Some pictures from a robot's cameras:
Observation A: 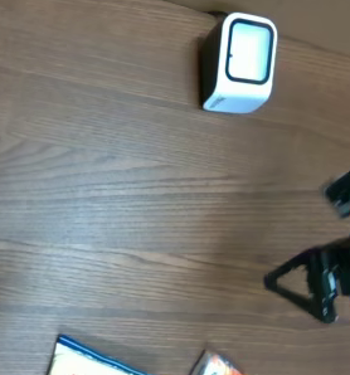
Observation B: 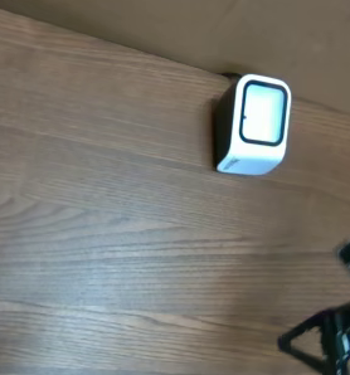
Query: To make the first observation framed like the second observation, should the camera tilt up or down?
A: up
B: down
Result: A
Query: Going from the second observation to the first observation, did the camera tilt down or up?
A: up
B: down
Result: B
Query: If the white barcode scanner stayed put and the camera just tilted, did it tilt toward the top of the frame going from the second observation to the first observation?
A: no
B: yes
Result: A
